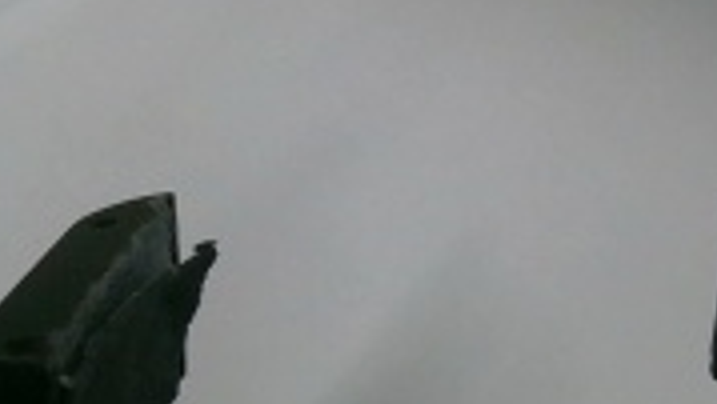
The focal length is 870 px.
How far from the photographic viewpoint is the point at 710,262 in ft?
0.746

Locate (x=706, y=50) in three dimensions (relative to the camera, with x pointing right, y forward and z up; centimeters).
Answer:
(11.3, 27.9, 4.9)

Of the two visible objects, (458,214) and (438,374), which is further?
(458,214)

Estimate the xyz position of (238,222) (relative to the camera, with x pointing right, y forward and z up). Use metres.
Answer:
(-0.029, 0.211, -0.005)

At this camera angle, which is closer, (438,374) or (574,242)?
(438,374)

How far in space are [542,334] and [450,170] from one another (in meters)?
0.051

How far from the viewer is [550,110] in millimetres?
251

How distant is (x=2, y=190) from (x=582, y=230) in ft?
0.474

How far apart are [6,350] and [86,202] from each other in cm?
14.4

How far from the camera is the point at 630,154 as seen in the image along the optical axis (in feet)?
0.808

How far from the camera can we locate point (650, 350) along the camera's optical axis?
0.683 feet

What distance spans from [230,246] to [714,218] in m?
0.132

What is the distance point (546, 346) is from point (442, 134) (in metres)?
0.066

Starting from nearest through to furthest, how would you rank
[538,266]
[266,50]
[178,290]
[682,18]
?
[178,290] < [538,266] < [266,50] < [682,18]

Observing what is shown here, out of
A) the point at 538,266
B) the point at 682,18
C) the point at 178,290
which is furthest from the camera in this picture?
the point at 682,18

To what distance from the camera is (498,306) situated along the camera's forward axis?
0.209 m

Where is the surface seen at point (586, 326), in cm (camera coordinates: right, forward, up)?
(5.5, 20.9, -3.0)

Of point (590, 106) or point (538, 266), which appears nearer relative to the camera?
point (538, 266)

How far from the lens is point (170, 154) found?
22.0 centimetres

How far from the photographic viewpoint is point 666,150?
0.249 meters

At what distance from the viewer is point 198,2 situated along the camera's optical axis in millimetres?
254

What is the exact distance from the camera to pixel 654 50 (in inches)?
10.82
